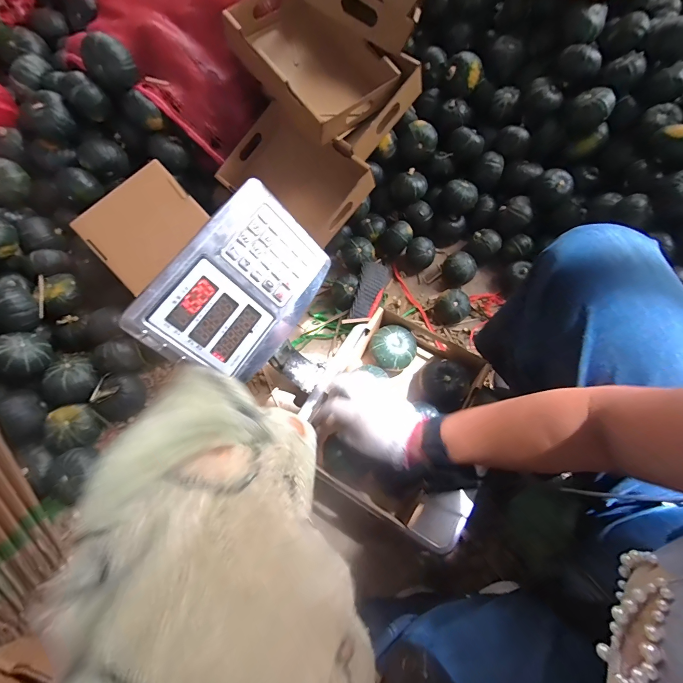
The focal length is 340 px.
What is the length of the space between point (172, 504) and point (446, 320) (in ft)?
2.210

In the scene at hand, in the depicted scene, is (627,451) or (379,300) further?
(379,300)

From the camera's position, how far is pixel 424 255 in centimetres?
78.7

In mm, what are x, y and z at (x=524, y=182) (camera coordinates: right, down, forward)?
(404, -351, 750)

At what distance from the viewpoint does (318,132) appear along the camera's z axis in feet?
2.192

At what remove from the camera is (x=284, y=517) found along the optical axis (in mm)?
235

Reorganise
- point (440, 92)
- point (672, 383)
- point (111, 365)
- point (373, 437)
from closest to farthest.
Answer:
1. point (672, 383)
2. point (373, 437)
3. point (111, 365)
4. point (440, 92)

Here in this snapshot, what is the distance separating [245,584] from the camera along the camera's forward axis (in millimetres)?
183

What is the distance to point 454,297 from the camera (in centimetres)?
72.9

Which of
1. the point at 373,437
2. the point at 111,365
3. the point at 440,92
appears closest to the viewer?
the point at 373,437

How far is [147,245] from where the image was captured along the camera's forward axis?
68.6cm

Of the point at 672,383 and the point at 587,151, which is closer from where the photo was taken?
the point at 672,383

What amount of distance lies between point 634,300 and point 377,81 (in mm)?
674

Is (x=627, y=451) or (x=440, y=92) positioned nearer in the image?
(x=627, y=451)

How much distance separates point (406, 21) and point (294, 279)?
574mm

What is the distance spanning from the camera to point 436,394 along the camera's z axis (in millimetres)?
575

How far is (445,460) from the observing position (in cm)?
43.0

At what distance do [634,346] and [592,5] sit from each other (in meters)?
0.744

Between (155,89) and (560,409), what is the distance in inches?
37.00

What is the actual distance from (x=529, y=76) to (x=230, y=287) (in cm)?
79.0

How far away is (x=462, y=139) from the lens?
76.1 centimetres

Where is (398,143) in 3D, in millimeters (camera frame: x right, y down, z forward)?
(130, -451, 775)

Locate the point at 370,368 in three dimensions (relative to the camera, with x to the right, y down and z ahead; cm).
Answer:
(5.2, 4.8, 60.3)
